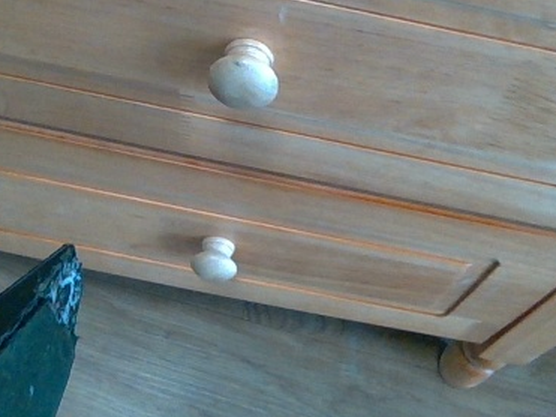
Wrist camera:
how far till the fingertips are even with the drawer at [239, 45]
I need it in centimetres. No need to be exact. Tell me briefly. Looking down the gripper's axis, the fingertips are behind the drawer at [239, 45] by 12 cm.
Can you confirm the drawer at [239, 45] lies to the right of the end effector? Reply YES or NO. NO
